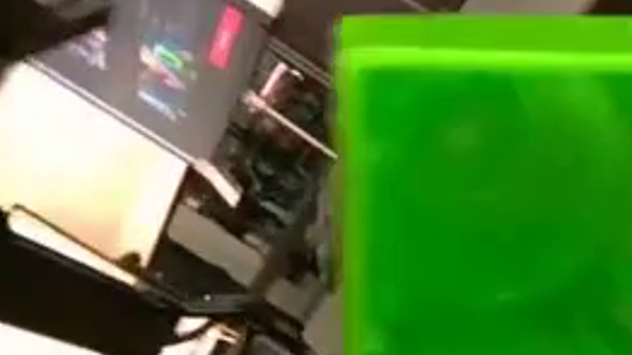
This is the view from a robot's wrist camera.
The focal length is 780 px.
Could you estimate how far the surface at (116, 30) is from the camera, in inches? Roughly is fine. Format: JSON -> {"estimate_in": 35}
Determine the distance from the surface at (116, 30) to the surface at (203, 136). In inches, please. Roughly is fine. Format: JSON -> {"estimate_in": 8}
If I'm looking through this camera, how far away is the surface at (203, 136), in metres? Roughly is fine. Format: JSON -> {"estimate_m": 1.04}
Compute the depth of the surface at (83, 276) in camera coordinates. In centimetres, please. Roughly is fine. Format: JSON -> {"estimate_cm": 40}
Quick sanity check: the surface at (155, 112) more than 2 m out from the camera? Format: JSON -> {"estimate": false}
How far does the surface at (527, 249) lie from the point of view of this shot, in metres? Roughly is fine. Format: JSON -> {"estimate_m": 0.06}
